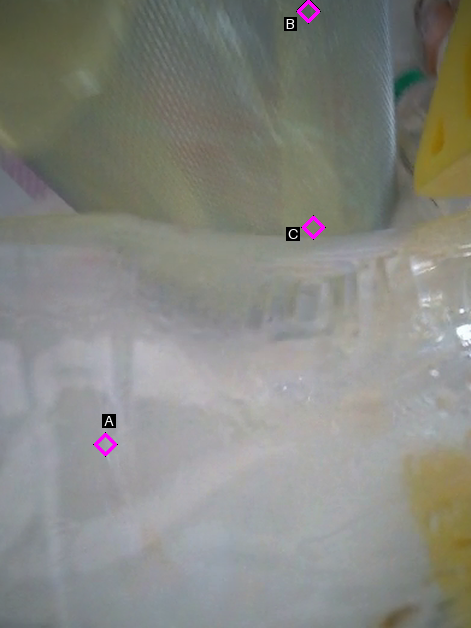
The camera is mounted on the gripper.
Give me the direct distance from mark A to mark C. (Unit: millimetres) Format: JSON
{"answer_mm": 165}
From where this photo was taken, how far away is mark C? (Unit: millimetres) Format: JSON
{"answer_mm": 273}
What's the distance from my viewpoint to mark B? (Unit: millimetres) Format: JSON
{"answer_mm": 186}
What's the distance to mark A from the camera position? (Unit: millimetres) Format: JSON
{"answer_mm": 183}
